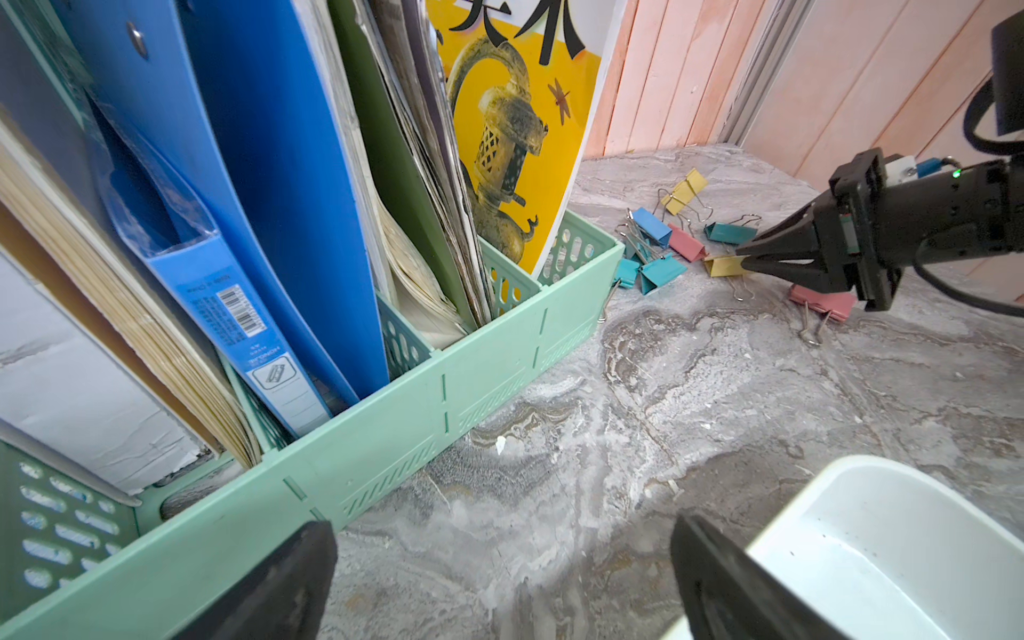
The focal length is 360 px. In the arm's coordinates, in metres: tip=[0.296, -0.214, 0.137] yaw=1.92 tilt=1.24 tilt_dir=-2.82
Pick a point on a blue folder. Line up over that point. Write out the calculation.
Blue folder: pixel (165, 74)
Spot straight below the gripper: (486, 613)
Gap right in the picture ~ -0.089 m
Gap up in the picture ~ 0.074 m
Picture right, in the arm's axes = (cos(yaw), sin(yaw)) = (cos(1.92), sin(1.92)) = (-0.342, 0.940)
Picture up, in the arm's axes = (-sin(yaw), cos(yaw)) = (-0.940, -0.342)
Move = gap right * picture right + gap up * picture up = -0.089 * (-0.342, 0.940) + 0.074 * (-0.940, -0.342) = (-0.039, -0.109) m
New position = tip + move = (0.296, -0.214) + (-0.039, -0.109) = (0.257, -0.323) m
Length of the move = sqrt((-0.039)**2 + (-0.109)**2) = 0.116 m
Lined up to begin with (within 0.02 m)? 0.116 >= 0.02, so no
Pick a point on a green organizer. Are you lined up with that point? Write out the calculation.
Green organizer: pixel (321, 478)
Spot straight below the gripper: (486, 613)
Gap right in the picture ~ -0.080 m
Gap up in the picture ~ 0.039 m
Picture right, in the arm's axes = (cos(yaw), sin(yaw)) = (cos(1.92), sin(1.92)) = (-0.342, 0.940)
Picture up, in the arm's axes = (-sin(yaw), cos(yaw)) = (-0.940, -0.342)
Move = gap right * picture right + gap up * picture up = -0.080 * (-0.342, 0.940) + 0.039 * (-0.940, -0.342) = (-0.009, -0.089) m
New position = tip + move = (0.296, -0.214) + (-0.009, -0.089) = (0.287, -0.303) m
Length of the move = sqrt((-0.009)**2 + (-0.089)**2) = 0.089 m
Lined up (within 0.02 m)? 0.089 >= 0.02, so no
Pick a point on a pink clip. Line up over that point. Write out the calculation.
Pink clip: pixel (837, 303)
Spot straight below the gripper: (486, 613)
Gap right in the picture ~ 0.344 m
Gap up in the picture ~ 0.234 m
Picture right, in the arm's axes = (cos(yaw), sin(yaw)) = (cos(1.92), sin(1.92)) = (-0.342, 0.940)
Picture up, in the arm's axes = (-sin(yaw), cos(yaw)) = (-0.940, -0.342)
Move = gap right * picture right + gap up * picture up = 0.344 * (-0.342, 0.940) + 0.234 * (-0.940, -0.342) = (-0.338, 0.243) m
New position = tip + move = (0.296, -0.214) + (-0.338, 0.243) = (-0.042, 0.029) m
Length of the move = sqrt((-0.338)**2 + 0.243**2) = 0.416 m
Lined up to begin with (within 0.02 m)? 0.416 >= 0.02, so no
